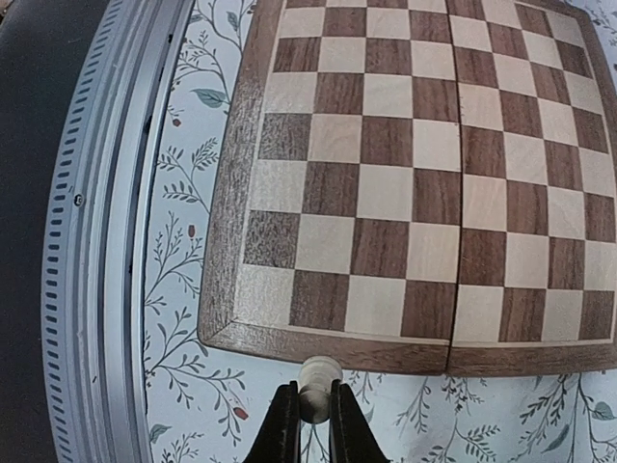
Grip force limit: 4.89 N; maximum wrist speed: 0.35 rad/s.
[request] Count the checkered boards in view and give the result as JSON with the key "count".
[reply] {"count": 1}
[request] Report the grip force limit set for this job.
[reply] 4.89 N
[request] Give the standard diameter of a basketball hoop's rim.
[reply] A standard basketball rim is 18 inches (about 46 cm) across on the inside.
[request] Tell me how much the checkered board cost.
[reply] Can't tell from the photo.
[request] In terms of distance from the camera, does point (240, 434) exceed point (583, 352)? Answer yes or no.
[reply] yes
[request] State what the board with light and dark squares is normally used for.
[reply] It is normally used for playing games such as chess or checkers.
